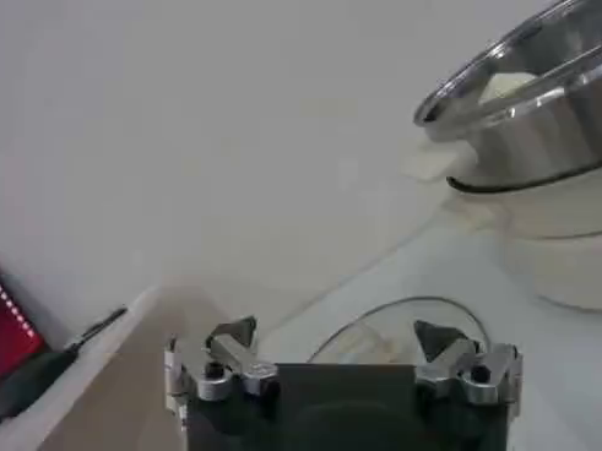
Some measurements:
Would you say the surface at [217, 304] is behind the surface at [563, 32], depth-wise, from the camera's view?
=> yes
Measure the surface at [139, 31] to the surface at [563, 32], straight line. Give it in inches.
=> Somewhere around 22.3 inches.
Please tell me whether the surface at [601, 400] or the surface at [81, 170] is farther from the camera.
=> The farther one is the surface at [81, 170].
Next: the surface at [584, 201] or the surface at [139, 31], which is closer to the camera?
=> The surface at [584, 201] is closer.
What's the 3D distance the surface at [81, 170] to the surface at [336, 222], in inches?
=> Just about 17.1 inches.
